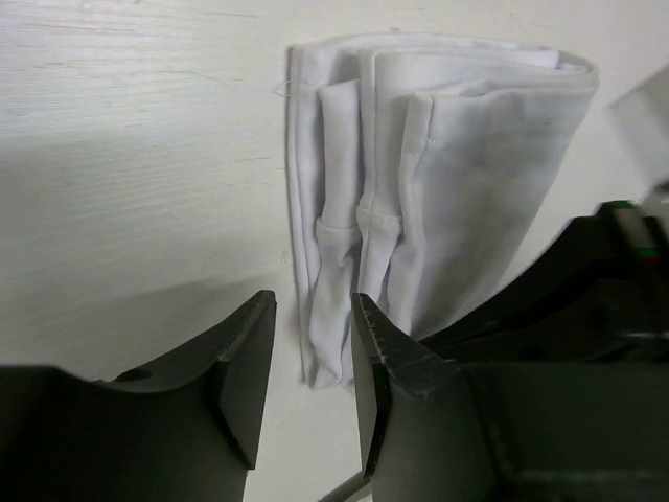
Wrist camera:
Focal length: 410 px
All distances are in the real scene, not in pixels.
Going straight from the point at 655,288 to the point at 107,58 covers 197 mm.
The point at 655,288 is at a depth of 139 mm.
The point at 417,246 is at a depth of 185 mm.
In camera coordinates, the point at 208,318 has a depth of 185 mm.
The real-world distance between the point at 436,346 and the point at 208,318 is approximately 112 mm.
